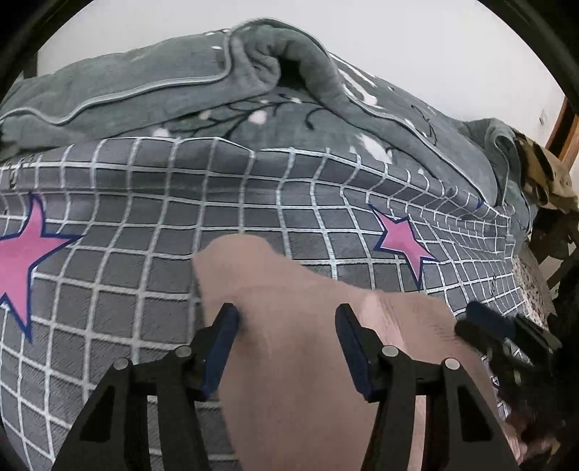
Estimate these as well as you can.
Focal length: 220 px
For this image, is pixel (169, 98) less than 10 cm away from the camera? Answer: Nope
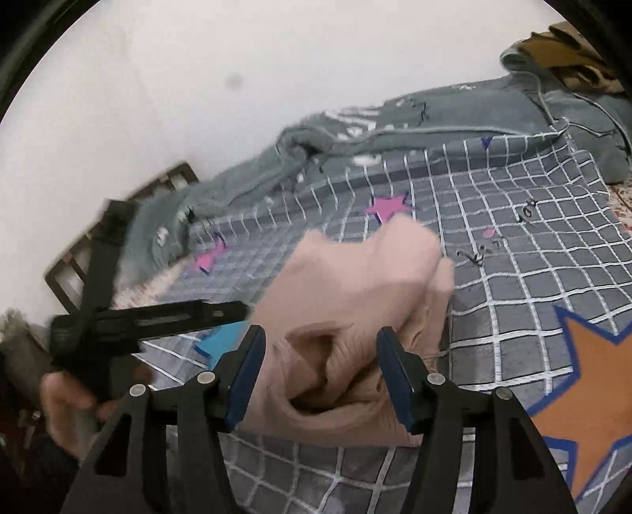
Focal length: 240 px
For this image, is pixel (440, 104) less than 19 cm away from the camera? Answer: Nope
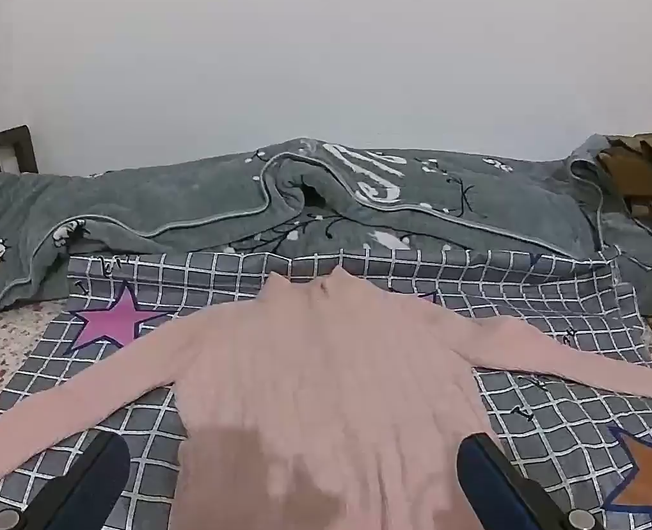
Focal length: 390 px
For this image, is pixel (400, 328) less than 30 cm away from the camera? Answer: Nope
